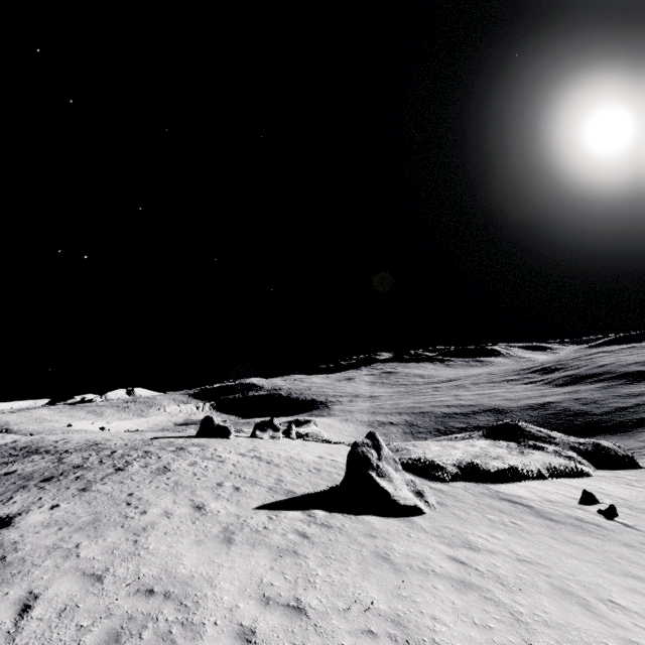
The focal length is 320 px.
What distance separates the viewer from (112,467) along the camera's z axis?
16.0m

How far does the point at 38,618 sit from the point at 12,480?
13575mm

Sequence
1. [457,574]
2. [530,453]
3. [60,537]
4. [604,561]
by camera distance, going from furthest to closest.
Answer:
[530,453] → [604,561] → [60,537] → [457,574]

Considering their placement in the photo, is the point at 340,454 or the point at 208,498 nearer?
the point at 208,498

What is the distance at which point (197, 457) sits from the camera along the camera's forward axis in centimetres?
1878

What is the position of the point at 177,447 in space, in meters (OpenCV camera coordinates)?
(-9.75, 8.46, 21.73)

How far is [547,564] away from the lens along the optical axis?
8.80m

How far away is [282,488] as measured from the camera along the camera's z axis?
1348cm

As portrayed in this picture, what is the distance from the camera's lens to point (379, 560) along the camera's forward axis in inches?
318

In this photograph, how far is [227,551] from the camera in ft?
25.8

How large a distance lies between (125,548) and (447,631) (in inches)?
286

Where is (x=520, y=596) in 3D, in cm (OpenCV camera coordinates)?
(438, 605, 712)

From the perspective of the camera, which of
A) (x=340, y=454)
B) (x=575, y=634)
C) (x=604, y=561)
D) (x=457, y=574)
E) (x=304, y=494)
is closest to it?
(x=575, y=634)

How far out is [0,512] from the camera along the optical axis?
10.4 metres

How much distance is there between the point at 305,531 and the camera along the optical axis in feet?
30.8

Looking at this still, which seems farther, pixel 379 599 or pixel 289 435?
pixel 289 435

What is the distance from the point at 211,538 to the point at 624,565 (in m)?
11.7

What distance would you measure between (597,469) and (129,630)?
33349 mm

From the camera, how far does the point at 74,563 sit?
7.07m

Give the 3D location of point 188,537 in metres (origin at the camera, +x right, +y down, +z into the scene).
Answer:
(-3.50, 5.65, 8.46)

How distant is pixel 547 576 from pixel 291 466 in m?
12.3

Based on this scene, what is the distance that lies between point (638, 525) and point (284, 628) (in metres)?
15.6

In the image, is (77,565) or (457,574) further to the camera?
(457,574)
